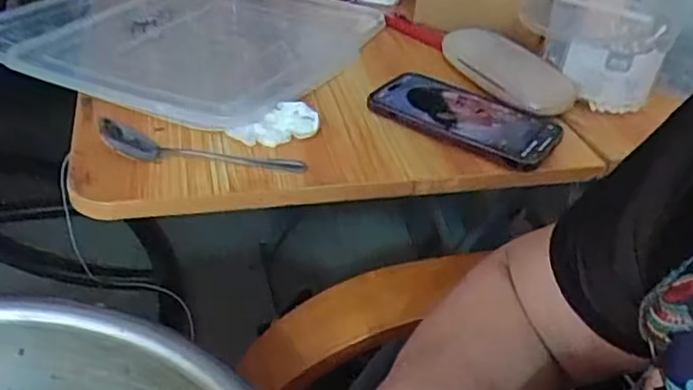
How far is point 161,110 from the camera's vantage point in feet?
1.701

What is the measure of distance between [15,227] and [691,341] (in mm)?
1560

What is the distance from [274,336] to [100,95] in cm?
25.1

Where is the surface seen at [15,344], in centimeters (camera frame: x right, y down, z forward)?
(-21.3, 9.6, 41.7)

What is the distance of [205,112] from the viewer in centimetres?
51.5

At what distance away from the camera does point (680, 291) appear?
219 mm

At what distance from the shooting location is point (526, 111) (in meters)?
0.578

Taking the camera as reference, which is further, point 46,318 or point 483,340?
point 46,318

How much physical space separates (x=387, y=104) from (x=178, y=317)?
3.100 ft

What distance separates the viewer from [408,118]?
22.16 inches

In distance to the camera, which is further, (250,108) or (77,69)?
(77,69)

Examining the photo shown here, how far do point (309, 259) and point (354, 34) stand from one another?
69.8 cm

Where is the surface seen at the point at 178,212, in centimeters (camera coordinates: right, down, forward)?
(-12.0, 1.2, 46.3)

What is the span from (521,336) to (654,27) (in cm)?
39.9

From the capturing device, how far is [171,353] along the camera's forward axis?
402mm

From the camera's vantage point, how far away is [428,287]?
557 mm

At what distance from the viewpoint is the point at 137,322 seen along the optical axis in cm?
41.1

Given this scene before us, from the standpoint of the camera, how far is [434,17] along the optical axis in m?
0.767

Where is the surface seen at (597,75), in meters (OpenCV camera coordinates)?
(0.228, -0.109, 0.589)

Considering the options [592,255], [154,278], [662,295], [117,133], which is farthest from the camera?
[154,278]

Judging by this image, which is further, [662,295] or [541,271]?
[541,271]

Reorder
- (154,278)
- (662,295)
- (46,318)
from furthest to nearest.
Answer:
1. (154,278)
2. (46,318)
3. (662,295)

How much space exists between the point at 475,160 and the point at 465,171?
0.046ft
